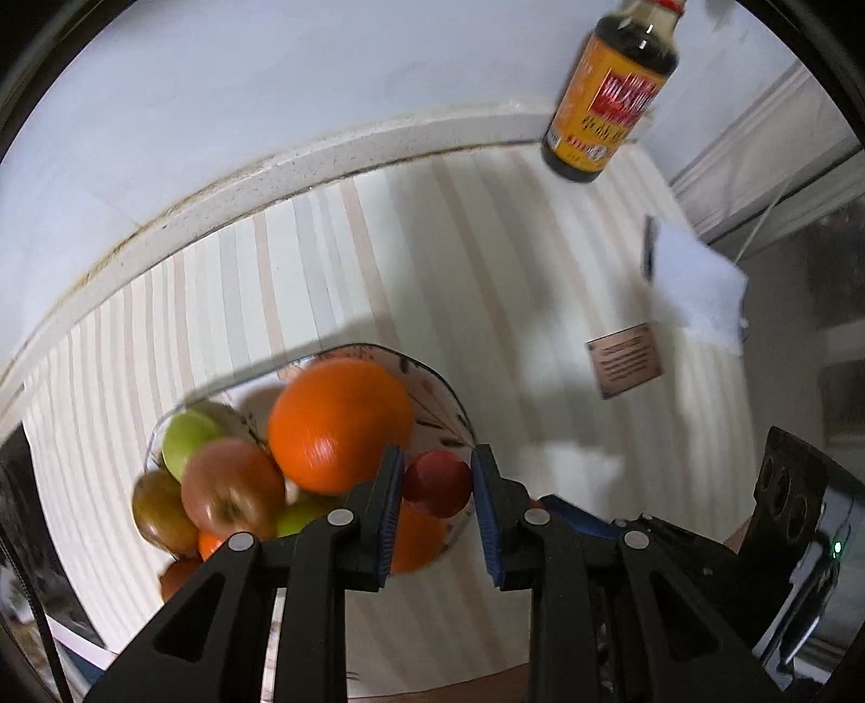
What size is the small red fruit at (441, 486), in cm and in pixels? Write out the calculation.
True size ≈ 2.4 cm
Edges: (411, 464), (465, 505)
Size in the image = √((465 - 411)² + (505 - 464)²) = 68 px
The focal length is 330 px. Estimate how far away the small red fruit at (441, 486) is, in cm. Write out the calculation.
Depth = focal length · true size / size in the image = 330 · 2.4 / 68 = 11.6 cm
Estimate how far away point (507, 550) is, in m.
0.070
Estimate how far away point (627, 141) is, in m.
0.278
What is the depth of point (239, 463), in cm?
14.1
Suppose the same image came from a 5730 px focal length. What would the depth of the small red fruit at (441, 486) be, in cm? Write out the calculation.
Depth = focal length · true size / size in the image = 5730 · 2.4 / 68 = 202.2 cm
